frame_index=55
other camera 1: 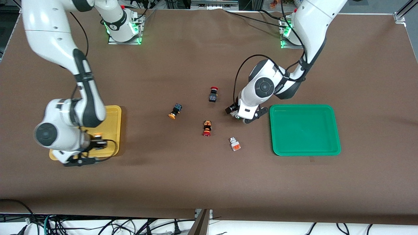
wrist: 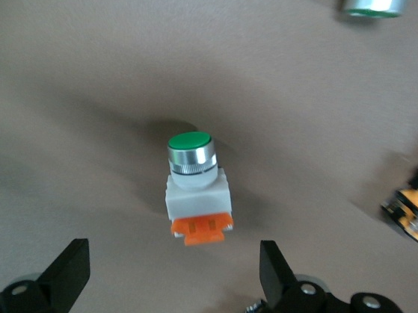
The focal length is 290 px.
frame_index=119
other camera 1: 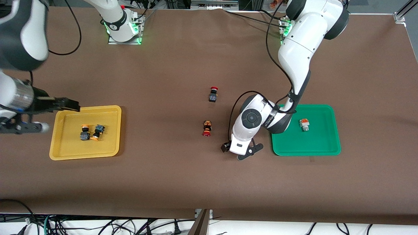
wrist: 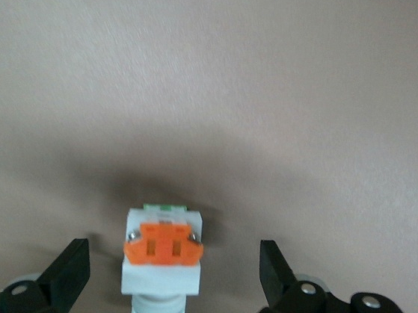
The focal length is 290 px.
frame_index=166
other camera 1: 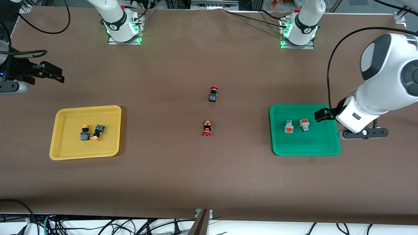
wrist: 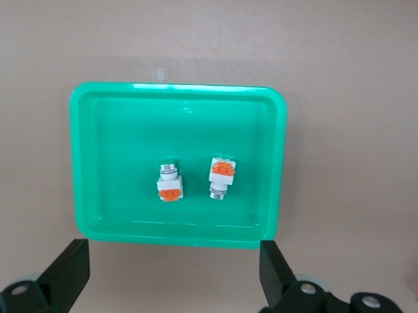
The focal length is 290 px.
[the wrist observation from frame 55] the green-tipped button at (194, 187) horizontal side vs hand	Right.
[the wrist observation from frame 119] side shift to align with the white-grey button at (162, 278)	0.5 centimetres to the left.
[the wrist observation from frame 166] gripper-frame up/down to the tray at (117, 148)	1.5 centimetres up.
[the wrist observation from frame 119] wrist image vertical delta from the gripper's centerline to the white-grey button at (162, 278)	0.4 centimetres down.
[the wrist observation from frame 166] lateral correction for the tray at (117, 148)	12.0 centimetres to the left.
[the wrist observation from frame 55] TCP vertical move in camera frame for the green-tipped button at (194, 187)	Up.
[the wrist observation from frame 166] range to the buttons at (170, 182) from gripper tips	30.1 centimetres.
